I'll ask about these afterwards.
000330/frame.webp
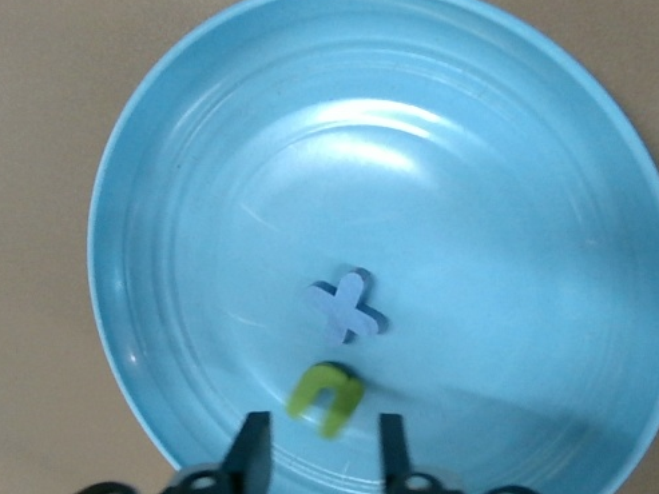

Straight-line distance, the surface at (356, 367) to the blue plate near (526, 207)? Approx. 0.084 m.
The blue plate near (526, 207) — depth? Approx. 0.156 m.
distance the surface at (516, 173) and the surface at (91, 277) Approx. 0.156 m.
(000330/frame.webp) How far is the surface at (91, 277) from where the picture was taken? Approx. 0.198 m.
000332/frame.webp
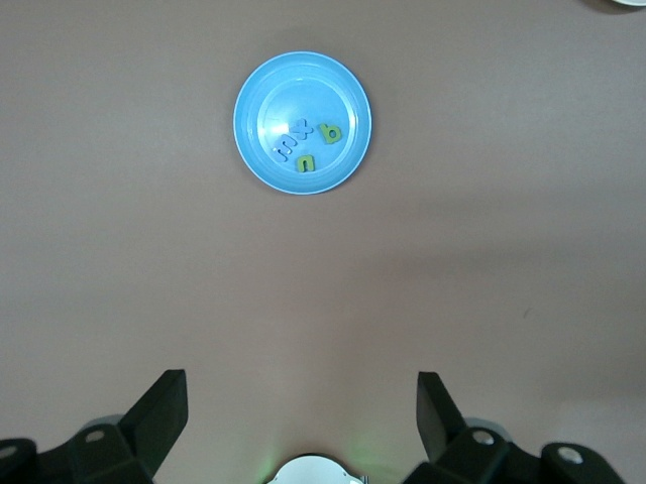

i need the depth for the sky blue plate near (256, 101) Approx. 0.568 m.
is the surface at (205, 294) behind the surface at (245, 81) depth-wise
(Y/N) Y.
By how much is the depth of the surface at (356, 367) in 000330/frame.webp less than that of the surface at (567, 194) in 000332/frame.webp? 0.418 m.
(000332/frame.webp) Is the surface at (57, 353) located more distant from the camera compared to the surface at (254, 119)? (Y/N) Y.
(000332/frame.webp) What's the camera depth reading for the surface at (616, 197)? Approx. 0.610 m.
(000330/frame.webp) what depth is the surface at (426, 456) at Approx. 0.187 m.
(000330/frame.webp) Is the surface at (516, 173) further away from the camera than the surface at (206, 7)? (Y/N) N.
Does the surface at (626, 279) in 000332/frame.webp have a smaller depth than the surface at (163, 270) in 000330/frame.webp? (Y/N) N.
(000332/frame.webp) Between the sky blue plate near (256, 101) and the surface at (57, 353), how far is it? Approx. 0.547 m.
